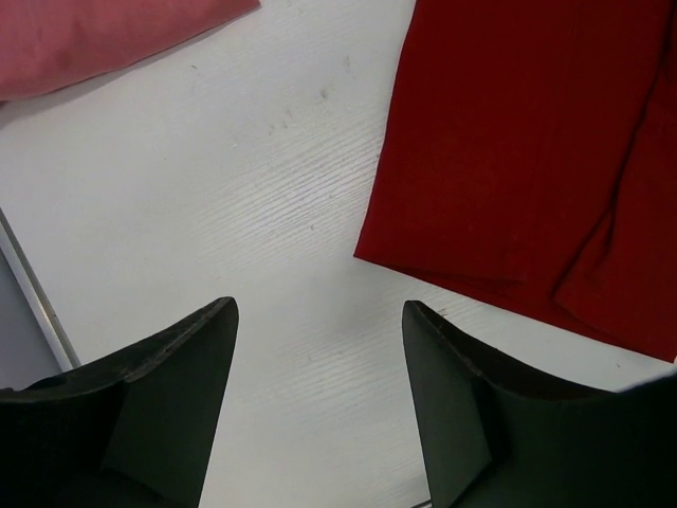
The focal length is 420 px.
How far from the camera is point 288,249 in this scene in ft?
1.072

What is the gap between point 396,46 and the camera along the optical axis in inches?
12.18

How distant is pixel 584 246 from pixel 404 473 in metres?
0.228

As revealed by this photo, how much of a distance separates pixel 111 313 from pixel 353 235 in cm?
21.1

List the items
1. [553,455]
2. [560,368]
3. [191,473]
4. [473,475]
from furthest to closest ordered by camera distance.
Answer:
1. [560,368]
2. [191,473]
3. [473,475]
4. [553,455]

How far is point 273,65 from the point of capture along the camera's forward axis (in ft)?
1.037

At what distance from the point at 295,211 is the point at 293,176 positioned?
27mm

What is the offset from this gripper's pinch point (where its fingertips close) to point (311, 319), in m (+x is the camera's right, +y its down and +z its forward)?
(-0.012, 0.030, 0.181)

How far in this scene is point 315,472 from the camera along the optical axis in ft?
1.117

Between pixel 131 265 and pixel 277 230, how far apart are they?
4.90 inches

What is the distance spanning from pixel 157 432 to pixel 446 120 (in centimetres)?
29.0

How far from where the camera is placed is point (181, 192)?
1.078ft

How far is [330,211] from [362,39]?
13.1 cm

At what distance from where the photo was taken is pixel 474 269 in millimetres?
314

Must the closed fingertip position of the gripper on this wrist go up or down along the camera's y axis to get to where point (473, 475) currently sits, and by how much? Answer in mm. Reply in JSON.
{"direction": "down", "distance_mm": 24}

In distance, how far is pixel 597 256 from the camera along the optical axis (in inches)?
12.15

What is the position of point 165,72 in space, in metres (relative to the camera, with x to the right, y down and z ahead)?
(-0.132, -0.148, 0.322)

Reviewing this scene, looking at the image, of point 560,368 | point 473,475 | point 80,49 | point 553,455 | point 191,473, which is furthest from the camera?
point 560,368

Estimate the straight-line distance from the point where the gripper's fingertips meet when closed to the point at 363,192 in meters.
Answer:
0.186

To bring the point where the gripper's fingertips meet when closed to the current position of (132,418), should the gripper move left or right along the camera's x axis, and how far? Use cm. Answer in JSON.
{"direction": "left", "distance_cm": 3.1}

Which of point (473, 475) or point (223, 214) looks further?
point (223, 214)

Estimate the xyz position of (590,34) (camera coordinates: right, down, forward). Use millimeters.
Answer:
(186, -163, 295)

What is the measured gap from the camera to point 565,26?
296 millimetres

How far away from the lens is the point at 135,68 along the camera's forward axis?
323 mm

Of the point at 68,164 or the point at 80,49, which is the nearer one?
the point at 80,49

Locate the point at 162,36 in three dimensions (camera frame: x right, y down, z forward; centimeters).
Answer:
(-12.7, -16.6, 30.4)

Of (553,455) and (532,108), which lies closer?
(553,455)
